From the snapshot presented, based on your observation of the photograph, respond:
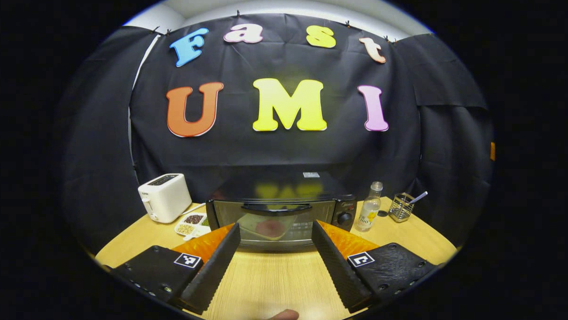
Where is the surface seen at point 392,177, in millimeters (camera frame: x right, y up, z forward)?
(627, -110, 692)

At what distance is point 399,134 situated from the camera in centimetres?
65.1

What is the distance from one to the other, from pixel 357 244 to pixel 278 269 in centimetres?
28.7

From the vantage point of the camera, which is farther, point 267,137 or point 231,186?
point 267,137

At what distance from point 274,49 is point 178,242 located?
1006 mm

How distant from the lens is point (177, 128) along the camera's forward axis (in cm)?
54.6

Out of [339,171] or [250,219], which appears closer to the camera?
[250,219]

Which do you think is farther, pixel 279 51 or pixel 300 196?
pixel 279 51

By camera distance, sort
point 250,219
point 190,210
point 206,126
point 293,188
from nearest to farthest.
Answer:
point 250,219 → point 293,188 → point 190,210 → point 206,126

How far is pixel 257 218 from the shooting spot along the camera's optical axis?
28.8 centimetres

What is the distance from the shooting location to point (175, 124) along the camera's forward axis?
0.541 m

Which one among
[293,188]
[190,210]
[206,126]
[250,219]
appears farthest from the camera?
[206,126]

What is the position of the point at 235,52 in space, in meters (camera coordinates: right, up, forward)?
(-0.238, 0.622, 0.549)

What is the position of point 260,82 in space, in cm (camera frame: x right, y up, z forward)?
(-10.3, 40.1, 59.6)

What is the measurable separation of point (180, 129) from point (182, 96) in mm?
188

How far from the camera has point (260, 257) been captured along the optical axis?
0.991 ft

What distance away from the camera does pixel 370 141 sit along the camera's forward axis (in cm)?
64.8

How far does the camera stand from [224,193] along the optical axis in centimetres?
29.8

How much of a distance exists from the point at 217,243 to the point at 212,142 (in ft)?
1.883

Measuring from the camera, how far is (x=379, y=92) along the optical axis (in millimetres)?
607

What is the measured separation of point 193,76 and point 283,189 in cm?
73.6

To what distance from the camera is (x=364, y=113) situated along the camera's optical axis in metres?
0.629

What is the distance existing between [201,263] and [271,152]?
56.9 cm
